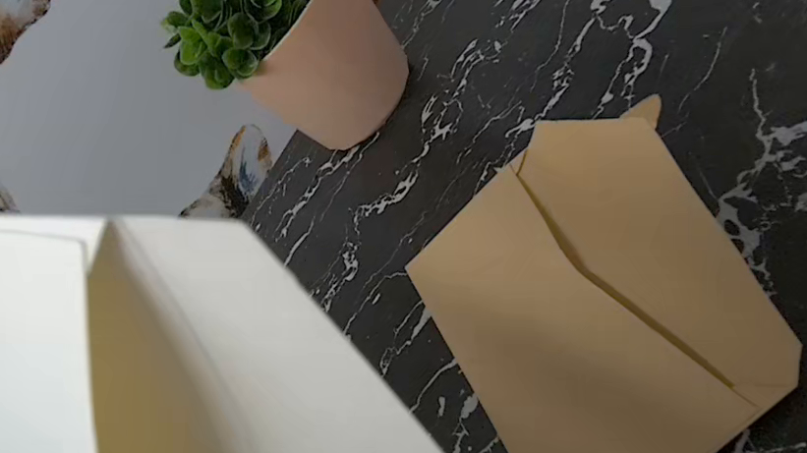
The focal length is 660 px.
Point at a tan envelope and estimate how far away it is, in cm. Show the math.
Location: (624, 346)
Edges: (474, 387), (729, 239)
Size in the image = sqrt((729 - 474)^2 + (387 - 239)^2) = 295 px
Physical size ≈ 14.3 cm
Distance from the camera = focal length * physical size / size in the image = 660 * 14.3 / 295 = 32.0 cm
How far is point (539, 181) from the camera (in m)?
0.410
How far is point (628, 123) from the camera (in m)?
0.316
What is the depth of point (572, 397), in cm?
31.7
